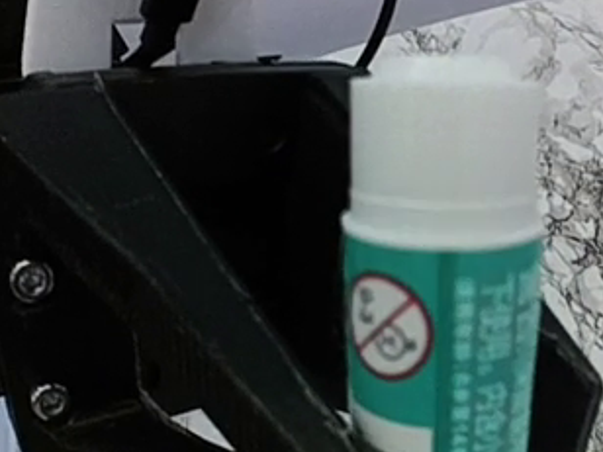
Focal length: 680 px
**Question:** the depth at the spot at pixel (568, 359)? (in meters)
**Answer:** 0.083 meters.

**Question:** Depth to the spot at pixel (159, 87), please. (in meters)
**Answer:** 0.112 meters.

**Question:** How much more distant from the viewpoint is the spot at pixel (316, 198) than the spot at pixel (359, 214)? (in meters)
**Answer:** 0.064 meters.

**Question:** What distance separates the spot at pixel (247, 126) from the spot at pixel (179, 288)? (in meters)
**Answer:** 0.055 meters.

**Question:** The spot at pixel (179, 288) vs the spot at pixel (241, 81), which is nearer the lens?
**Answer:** The spot at pixel (179, 288).

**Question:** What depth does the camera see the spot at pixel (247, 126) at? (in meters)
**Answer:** 0.123 meters.

